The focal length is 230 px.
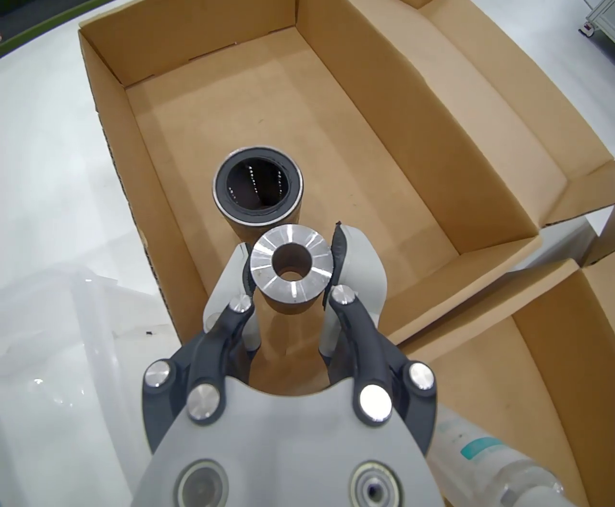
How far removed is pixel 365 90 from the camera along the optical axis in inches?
8.02

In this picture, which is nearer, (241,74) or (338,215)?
(338,215)

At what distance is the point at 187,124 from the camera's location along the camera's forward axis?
0.715 feet

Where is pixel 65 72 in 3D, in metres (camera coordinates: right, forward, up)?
(-0.265, 0.240, 0.200)

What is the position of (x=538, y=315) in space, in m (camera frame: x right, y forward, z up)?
(0.181, 0.157, -0.052)

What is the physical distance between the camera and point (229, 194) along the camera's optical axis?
0.407 feet

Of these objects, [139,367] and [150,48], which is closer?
[139,367]

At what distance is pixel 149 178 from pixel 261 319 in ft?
0.459

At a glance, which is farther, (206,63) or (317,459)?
(206,63)

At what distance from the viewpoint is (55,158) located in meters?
0.212

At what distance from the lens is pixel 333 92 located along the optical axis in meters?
0.227

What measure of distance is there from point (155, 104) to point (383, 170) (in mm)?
231

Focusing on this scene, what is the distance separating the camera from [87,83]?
9.27 inches

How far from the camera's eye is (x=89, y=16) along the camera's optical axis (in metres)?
0.265

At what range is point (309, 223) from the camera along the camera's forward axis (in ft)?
0.638

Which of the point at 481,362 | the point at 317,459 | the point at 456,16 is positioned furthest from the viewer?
the point at 456,16

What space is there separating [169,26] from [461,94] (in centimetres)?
26.3

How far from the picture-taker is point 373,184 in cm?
20.4

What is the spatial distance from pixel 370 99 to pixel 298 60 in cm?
9.7

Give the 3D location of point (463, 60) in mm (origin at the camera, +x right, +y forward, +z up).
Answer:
(207, 259, 229)

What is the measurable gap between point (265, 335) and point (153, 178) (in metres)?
0.156

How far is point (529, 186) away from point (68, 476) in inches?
15.33

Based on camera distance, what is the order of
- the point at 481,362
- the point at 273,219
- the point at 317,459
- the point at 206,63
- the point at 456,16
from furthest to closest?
the point at 456,16, the point at 206,63, the point at 481,362, the point at 273,219, the point at 317,459
